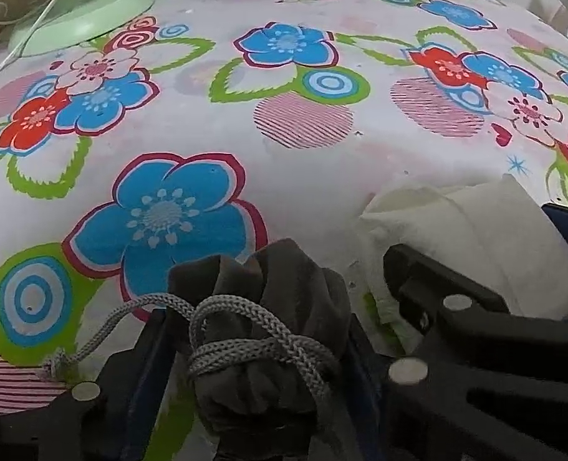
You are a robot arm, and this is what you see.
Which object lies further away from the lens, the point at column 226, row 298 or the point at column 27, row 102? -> point at column 27, row 102
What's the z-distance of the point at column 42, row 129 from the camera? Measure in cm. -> 20.6
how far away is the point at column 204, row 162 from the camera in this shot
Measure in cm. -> 18.2
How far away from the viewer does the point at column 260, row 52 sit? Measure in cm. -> 25.6
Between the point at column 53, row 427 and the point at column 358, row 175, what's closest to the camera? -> point at column 53, row 427
